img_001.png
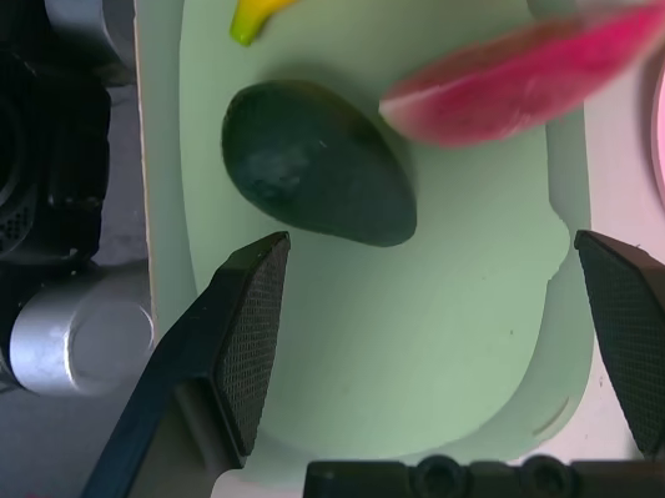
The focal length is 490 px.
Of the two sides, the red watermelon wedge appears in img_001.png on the right.
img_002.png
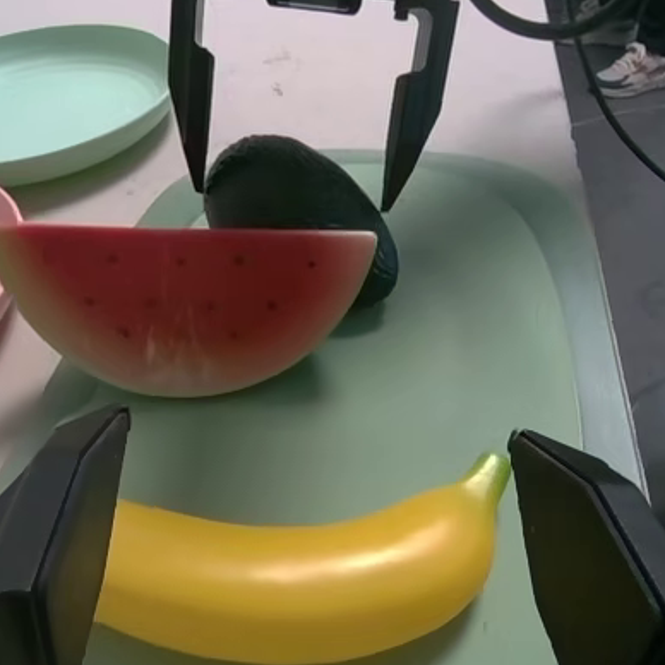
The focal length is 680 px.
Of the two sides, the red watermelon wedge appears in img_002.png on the left.
